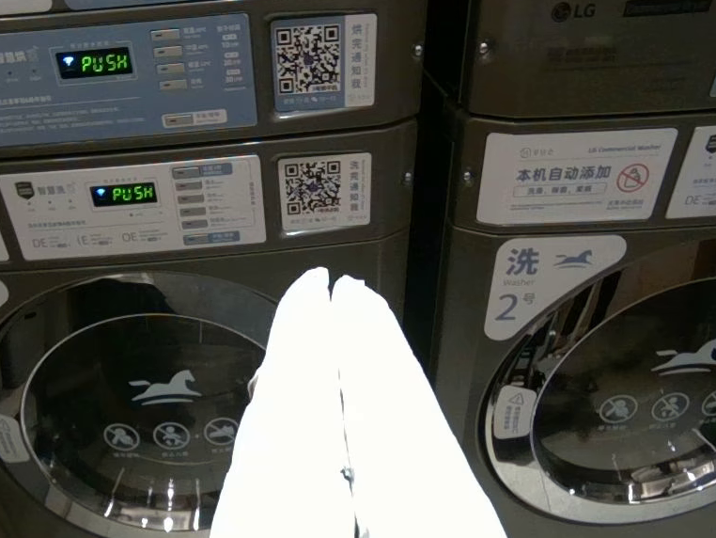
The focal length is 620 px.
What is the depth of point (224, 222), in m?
0.699
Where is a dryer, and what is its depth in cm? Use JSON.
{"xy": [655, 338], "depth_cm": 82.9}
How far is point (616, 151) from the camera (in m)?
0.653
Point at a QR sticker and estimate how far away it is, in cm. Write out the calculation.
Pixel: (304, 44)
Opposite edges: (276, 61), (341, 57)
Span in the image = √((341 − 276)² + (61 − 57)²) = 65 px
True span ≈ 6.4 cm
Distance from the camera = focal length × true span ÷ span in the image = 620 × 6.4 ÷ 65 = 61.0 cm
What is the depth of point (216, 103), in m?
0.618
